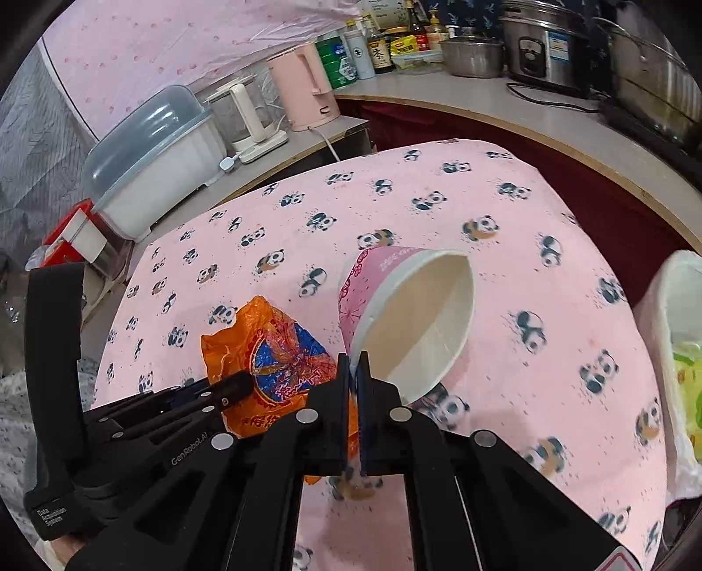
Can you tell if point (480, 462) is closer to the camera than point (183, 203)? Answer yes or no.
yes

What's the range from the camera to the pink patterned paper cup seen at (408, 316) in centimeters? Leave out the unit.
15.8

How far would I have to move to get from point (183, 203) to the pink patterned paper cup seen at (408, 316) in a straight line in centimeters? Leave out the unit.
70.8

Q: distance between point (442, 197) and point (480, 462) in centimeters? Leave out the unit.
26.7

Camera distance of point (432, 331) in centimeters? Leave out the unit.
16.2

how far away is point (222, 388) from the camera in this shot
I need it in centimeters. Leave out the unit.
15.1

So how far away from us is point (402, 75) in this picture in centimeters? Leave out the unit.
63.0

